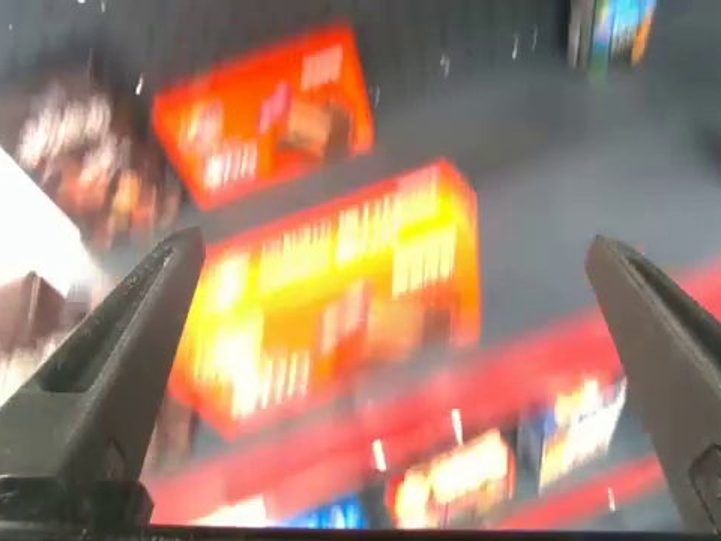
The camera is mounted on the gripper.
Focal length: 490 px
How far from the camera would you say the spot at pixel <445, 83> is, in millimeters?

roughly 503 millimeters

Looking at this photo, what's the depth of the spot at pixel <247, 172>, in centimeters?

roughly 45.4 centimeters

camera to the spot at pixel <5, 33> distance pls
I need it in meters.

roughly 0.367 meters

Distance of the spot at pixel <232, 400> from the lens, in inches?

roughly 10.7 inches

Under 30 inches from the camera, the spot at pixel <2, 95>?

yes

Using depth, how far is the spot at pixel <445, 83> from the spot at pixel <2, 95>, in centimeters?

roughly 40.3 centimeters

